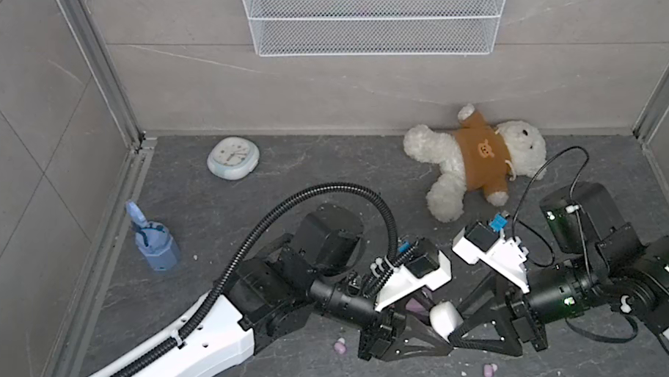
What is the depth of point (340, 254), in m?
0.572
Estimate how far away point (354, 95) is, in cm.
118.7
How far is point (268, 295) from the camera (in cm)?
52.7
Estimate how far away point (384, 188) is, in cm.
113.6
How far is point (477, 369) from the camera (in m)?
0.889
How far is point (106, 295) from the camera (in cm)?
97.9
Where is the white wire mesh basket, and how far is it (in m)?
(290, 5), 0.915 m
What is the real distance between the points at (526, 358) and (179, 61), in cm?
87.5
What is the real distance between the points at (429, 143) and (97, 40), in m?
0.685
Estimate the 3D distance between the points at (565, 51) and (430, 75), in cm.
28.2
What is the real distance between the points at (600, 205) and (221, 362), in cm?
39.8
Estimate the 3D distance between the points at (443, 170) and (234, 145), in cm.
45.7
